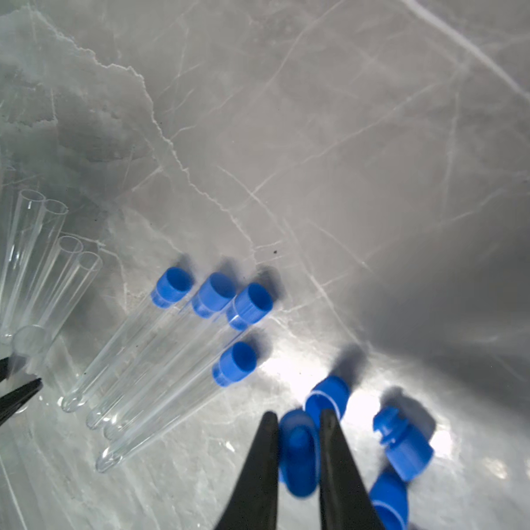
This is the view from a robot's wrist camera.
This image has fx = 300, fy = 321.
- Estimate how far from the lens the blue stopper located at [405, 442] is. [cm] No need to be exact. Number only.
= 11
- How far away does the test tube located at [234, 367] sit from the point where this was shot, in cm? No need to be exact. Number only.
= 14
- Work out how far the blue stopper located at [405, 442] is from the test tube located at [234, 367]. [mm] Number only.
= 75
